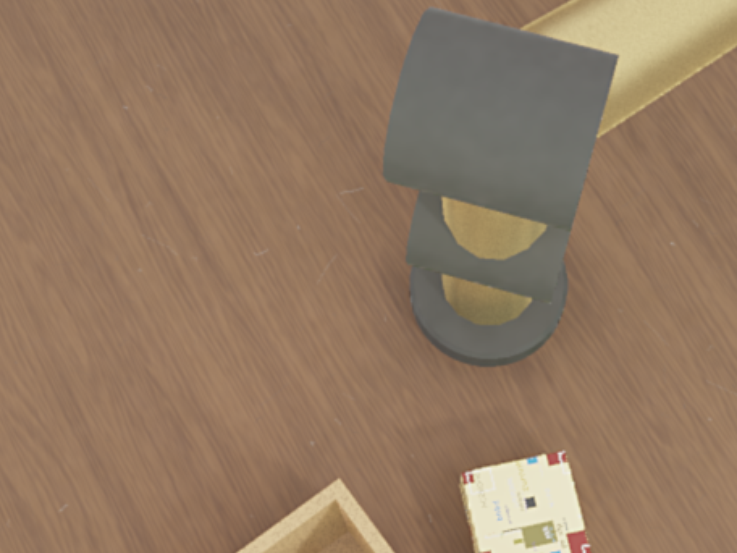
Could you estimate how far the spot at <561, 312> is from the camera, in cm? Looks like 120cm.
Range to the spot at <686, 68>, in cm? Estimated at 89cm.
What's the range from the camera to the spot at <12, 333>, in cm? Its depth is about 125cm.
